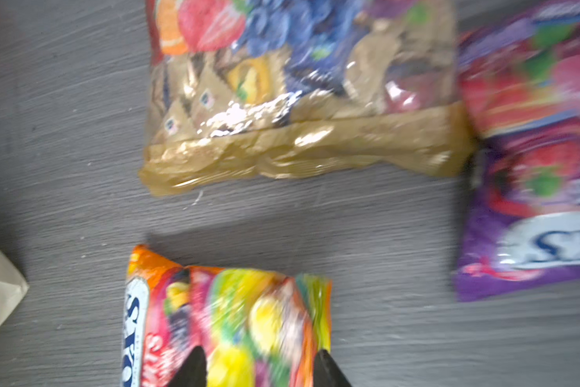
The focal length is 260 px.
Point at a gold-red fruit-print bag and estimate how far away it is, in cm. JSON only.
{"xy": [298, 77], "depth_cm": 14.0}
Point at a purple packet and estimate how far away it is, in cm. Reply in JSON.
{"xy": [559, 203], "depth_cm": 13.0}
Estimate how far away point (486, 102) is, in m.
0.142
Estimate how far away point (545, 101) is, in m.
0.133
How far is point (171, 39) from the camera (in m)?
0.157
